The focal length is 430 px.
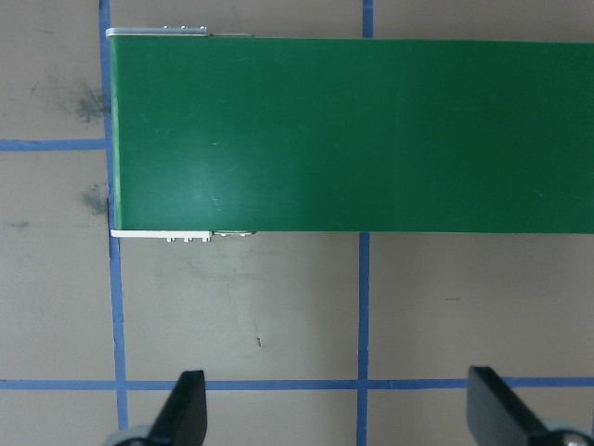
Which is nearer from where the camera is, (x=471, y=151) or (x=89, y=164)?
(x=471, y=151)

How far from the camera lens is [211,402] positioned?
1.415 ft

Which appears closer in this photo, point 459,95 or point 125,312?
point 459,95

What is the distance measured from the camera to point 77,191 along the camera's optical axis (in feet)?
1.34

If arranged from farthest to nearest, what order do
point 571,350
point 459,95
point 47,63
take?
point 571,350 → point 47,63 → point 459,95

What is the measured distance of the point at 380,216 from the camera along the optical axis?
0.34 meters

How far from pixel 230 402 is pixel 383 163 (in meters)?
0.28

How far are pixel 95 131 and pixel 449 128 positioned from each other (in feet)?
1.05

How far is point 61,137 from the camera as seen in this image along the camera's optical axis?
40.5 cm

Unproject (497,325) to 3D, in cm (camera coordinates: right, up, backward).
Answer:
(19.4, -10.5, -42.6)

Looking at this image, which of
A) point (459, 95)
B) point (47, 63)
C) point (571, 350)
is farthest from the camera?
point (571, 350)

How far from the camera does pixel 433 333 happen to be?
0.43 metres

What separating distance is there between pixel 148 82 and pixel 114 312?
0.743ft

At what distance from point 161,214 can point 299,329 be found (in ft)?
0.58

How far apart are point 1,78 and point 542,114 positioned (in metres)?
0.48

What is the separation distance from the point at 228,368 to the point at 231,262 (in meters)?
0.11

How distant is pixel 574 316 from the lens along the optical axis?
16.76 inches

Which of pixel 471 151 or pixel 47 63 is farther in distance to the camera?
pixel 47 63

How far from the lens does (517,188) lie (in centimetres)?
34.2

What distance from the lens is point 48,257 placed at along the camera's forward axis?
416 mm

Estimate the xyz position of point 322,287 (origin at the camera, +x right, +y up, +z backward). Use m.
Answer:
(0.020, -0.066, -0.421)

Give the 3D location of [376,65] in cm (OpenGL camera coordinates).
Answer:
(5.7, 12.0, -33.2)

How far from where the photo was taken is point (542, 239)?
16.47 inches
